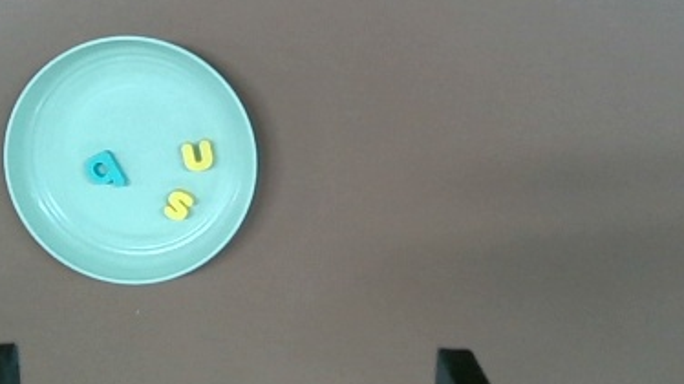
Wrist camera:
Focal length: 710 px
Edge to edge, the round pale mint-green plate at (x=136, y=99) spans 20 cm.
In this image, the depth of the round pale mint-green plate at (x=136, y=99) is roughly 57 cm.
